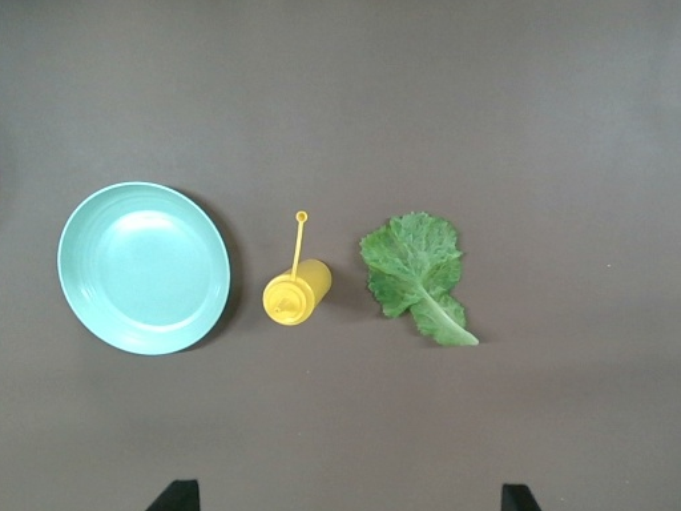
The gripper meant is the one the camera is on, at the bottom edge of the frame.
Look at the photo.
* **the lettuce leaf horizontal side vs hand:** Right.
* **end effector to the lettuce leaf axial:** 43.4 centimeters.
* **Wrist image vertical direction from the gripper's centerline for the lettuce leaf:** Up.
